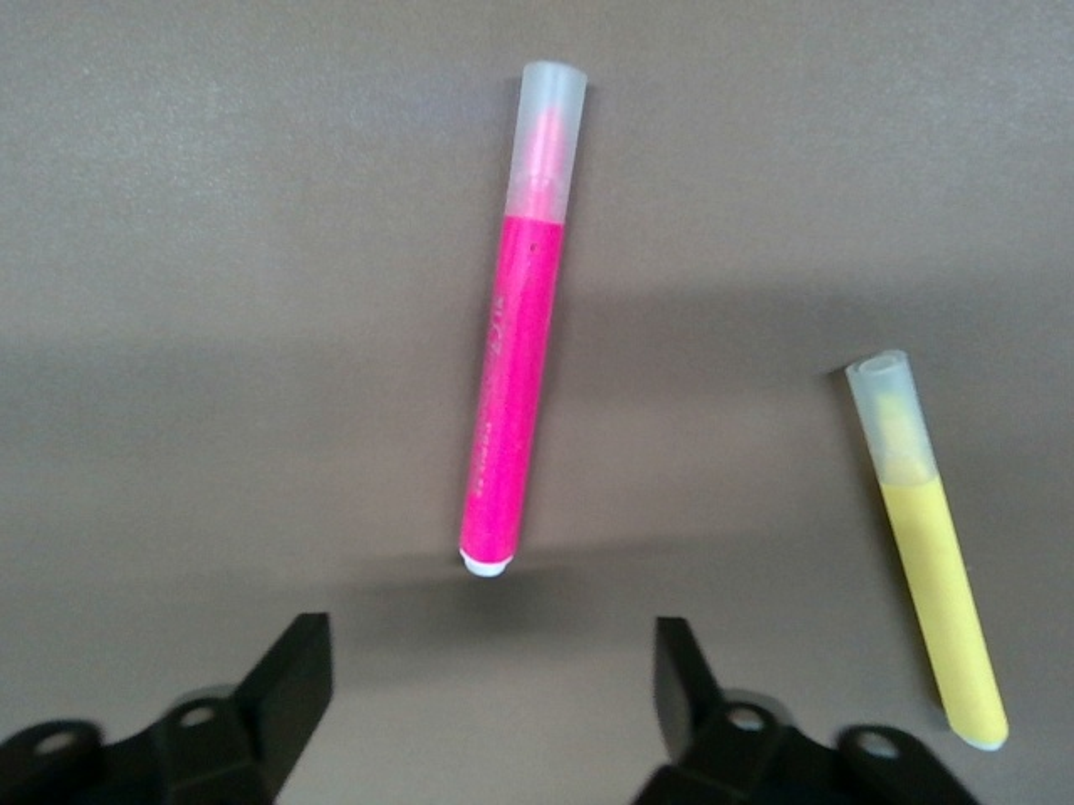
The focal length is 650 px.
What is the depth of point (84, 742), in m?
0.10
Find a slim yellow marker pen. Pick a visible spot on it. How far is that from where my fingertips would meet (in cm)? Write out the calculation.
Where the fingertips would meet: at (498, 641), depth ≈ 16.4 cm
Slim yellow marker pen: at (927, 544), depth ≈ 18.2 cm
Ahead = object depth - fingertip depth = 18.2 - 16.4 = 1.8 cm
Right of the fingertips ≈ 12.0 cm
Down from the fingertips ≈ -2.0 cm
Total distance = √(ahead² + right² + down²) = √(1.8² + 12.0² + (-2.0)²) = 12.3 cm
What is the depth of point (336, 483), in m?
0.18
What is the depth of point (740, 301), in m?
0.17
